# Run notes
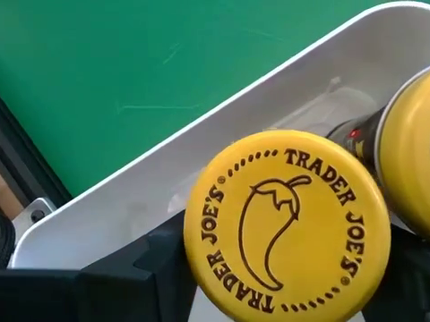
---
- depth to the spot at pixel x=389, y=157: 0.066 metres
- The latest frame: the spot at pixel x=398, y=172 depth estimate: 0.064 metres
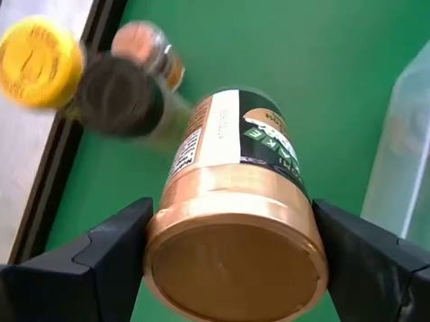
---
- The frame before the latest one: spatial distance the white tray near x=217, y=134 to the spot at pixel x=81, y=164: 0.125 metres
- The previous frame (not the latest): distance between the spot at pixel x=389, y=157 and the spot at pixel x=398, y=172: 0.004 metres
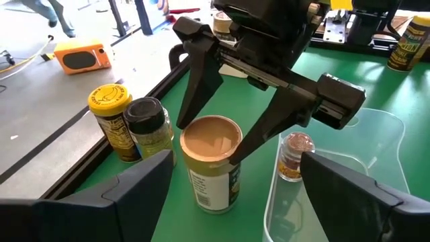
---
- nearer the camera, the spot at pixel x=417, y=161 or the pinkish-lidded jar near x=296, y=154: the pinkish-lidded jar near x=296, y=154
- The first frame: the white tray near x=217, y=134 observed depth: 0.133 metres
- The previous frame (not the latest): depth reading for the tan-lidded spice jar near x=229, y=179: 0.091 metres
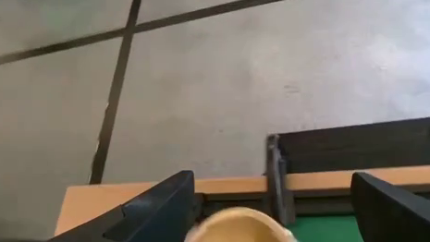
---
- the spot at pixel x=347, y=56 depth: 1.245 metres
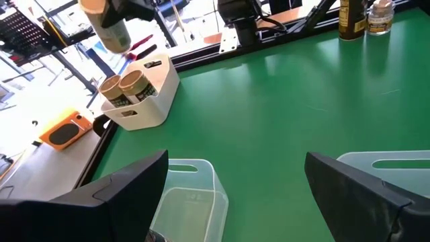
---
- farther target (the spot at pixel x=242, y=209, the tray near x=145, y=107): the tray near x=145, y=107
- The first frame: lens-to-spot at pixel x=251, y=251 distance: 0.067 metres
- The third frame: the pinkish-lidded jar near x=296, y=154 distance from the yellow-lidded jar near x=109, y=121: 0.227 metres
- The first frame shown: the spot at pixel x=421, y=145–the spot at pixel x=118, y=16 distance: 0.203 metres
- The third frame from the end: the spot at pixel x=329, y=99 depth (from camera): 0.152 metres
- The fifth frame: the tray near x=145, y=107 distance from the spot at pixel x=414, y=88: 0.478 metres
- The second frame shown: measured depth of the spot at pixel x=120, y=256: 0.071 metres
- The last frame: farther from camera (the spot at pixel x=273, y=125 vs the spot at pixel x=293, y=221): the spot at pixel x=273, y=125
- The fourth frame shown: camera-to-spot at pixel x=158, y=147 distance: 1.383 metres
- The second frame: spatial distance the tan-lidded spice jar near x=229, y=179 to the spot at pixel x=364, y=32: 0.204 metres
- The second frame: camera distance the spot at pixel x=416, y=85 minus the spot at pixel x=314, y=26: -0.043 metres
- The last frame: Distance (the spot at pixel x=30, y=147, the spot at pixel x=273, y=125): 3.235 metres
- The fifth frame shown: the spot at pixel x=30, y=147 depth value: 2.589 metres
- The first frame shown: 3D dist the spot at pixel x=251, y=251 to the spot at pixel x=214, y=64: 0.149 metres
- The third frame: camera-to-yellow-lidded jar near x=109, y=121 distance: 0.263 metres
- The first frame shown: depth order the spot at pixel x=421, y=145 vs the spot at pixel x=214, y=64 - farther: the spot at pixel x=214, y=64
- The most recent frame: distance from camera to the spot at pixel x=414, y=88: 0.334 metres
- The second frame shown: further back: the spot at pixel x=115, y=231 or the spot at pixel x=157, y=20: the spot at pixel x=157, y=20
